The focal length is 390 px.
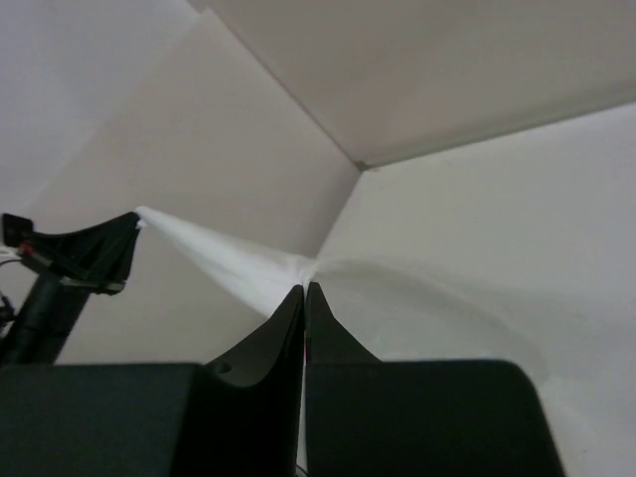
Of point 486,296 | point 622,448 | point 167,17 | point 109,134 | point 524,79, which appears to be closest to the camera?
point 622,448

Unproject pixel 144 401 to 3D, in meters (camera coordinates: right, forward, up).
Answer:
(-0.014, 0.032, -0.013)

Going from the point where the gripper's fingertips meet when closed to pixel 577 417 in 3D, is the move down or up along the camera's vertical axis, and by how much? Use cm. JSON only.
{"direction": "down", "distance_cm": 16.3}

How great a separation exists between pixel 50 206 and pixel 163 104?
1.005ft

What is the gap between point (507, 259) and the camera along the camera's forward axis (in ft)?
1.873

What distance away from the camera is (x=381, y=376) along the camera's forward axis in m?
0.033

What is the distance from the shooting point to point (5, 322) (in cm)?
40.2

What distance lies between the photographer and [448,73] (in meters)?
0.721

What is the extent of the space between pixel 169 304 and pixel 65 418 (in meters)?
0.875

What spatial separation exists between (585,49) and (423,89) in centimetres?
27.8

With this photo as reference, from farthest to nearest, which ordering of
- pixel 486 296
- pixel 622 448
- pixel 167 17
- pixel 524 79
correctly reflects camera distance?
1. pixel 167 17
2. pixel 524 79
3. pixel 486 296
4. pixel 622 448

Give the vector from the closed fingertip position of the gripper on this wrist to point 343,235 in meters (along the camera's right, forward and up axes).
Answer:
(0.061, 0.778, 0.036)

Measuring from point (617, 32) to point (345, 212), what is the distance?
60.3cm

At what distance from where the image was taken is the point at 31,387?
3.2 centimetres

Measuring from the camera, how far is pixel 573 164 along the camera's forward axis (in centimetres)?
58.5

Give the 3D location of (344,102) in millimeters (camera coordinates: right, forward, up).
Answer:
(58, 922, 329)

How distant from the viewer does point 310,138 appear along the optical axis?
1085 millimetres

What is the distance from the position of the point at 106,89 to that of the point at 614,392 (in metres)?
0.930

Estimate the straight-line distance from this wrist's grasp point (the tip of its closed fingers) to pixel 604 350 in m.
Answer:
0.426

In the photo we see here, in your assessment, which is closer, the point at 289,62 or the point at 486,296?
the point at 486,296

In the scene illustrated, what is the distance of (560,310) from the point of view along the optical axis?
0.475 meters

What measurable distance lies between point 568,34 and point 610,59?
0.074 metres

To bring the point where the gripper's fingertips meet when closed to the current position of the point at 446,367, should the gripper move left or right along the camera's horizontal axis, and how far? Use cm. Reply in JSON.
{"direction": "right", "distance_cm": 1.6}

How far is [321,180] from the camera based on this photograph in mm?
1106

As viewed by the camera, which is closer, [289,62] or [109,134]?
[109,134]

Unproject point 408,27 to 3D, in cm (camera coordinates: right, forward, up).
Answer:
(15.6, 67.7, 37.5)

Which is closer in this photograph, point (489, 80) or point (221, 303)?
point (489, 80)
